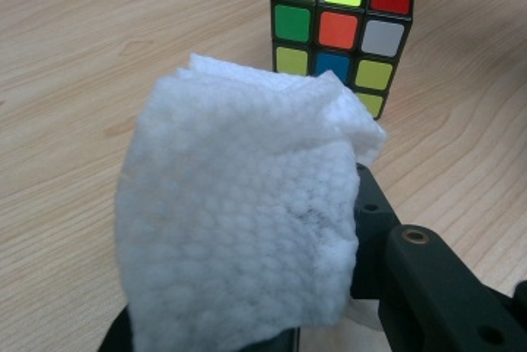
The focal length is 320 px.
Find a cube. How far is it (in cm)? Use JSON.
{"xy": [341, 47], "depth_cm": 12.5}
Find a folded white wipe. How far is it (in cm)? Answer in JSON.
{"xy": [236, 220], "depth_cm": 6.8}
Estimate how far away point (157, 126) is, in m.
0.067
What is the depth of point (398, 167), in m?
0.150
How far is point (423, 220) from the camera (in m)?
0.135
